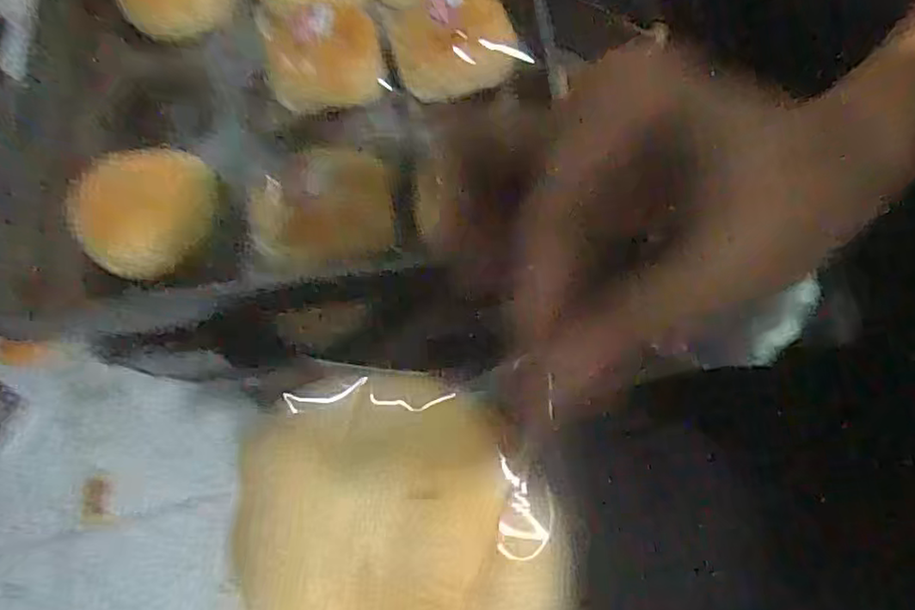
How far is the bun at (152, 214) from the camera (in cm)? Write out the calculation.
Endpoints: (65, 208), (219, 208)
True span: about 11.5 cm
Span in the image = 219 - 65 = 154 px
Focal length: about 640 px
Depth = focal length * true span / span in the image = 640 * 11.5 / 154 = 47.8 cm
